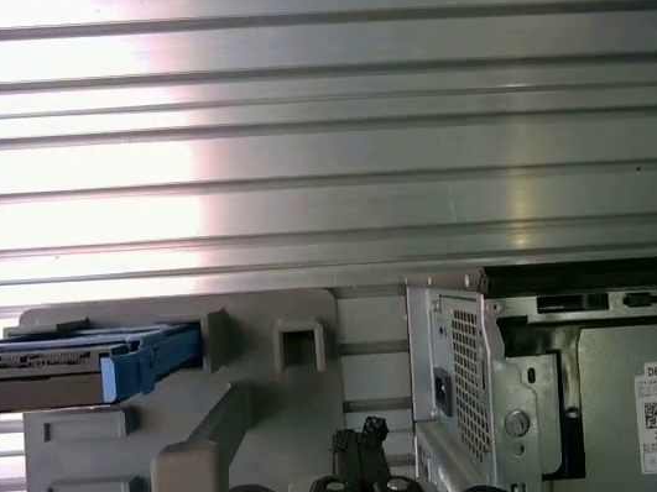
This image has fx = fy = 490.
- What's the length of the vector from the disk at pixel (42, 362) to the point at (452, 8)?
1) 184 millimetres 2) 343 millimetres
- 2)
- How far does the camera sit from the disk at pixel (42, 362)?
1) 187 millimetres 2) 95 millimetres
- 1)
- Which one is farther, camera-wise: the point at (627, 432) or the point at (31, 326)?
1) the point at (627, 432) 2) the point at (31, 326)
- 2)
